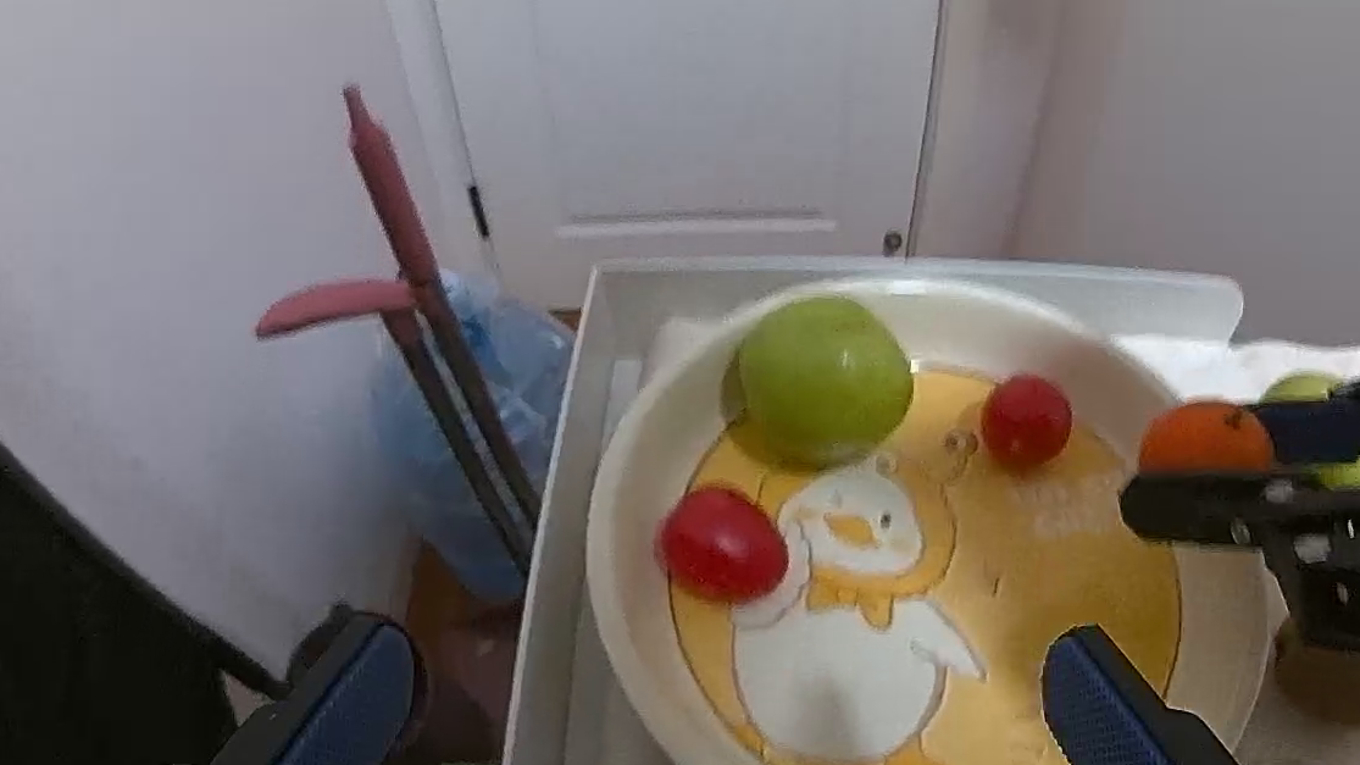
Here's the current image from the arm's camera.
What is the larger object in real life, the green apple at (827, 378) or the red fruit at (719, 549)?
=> the green apple
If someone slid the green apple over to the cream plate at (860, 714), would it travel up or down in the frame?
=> down
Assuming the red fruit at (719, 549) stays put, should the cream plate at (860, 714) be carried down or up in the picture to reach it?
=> up
